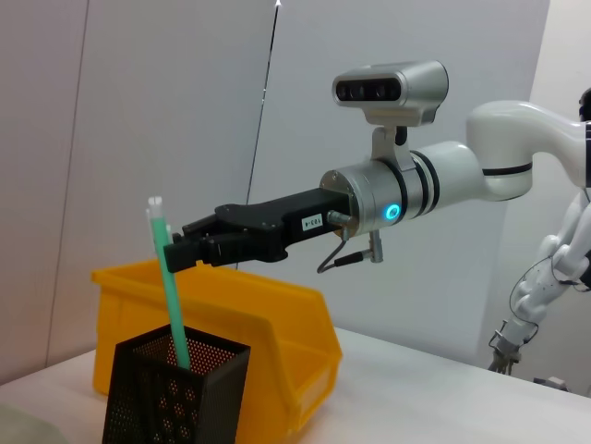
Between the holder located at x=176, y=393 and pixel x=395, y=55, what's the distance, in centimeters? 65.0 cm
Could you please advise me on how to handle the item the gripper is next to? Grip the slim green stick gently near its upper part and lift it straight up so the container does not tip over.
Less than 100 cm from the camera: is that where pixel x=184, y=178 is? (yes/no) Yes
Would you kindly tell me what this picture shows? It shows a white robot arm with a black gripper reaching towards a green stick-like item in a black mesh container, with a yellow bin behind it.
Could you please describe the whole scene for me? A white and silver robot arm with a camera mounted on top and a glowing blue ring reaches in from the right over a white surface. Its black gripper is beside a light green stick standing in a black mesh container, and a yellow plastic bin sits just behind. Pale panels form the background, and part of another robotic arm is visible at the far right.
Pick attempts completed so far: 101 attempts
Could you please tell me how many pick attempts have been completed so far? 101 attempts
